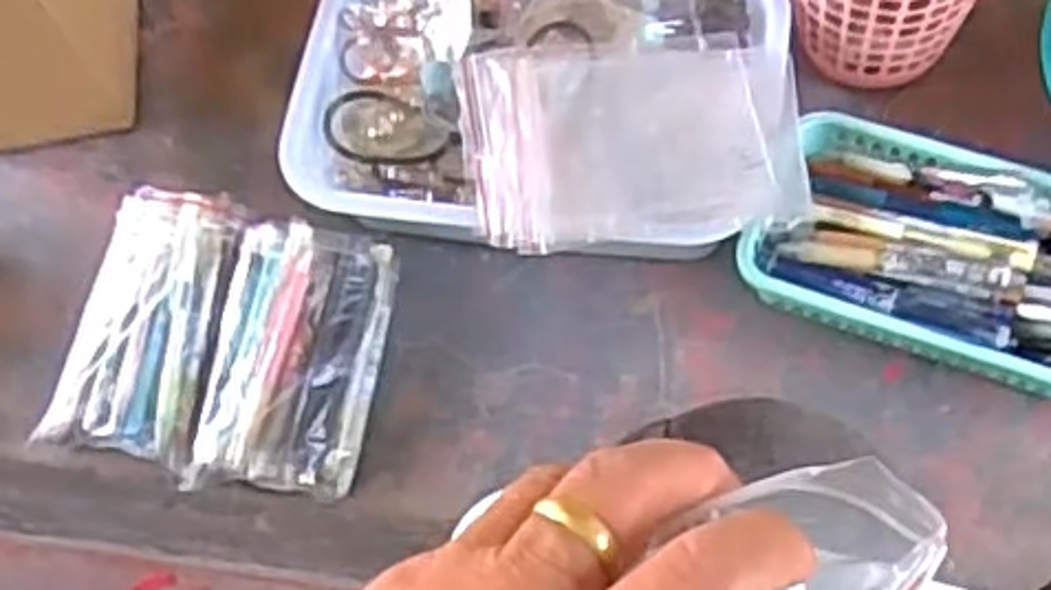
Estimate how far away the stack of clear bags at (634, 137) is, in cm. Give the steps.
Edge pixels: (464, 153), (799, 137)
Actual size ≈ 19.1 cm
Size in the image = √((799 - 464)² + (153 - 137)²) = 335 px
Focal length ≈ 1230 px
Distance = focal length × actual size / size in the image = 1230 × 19.1 / 335 = 70.1 cm
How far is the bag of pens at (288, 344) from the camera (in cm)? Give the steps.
Edge pixels: (328, 231), (264, 489)
Actual size ≈ 15.5 cm
Size in the image = √((328 - 264)² + (489 - 231)²) = 266 px
Distance = focal length × actual size / size in the image = 1230 × 15.5 / 266 = 71.7 cm
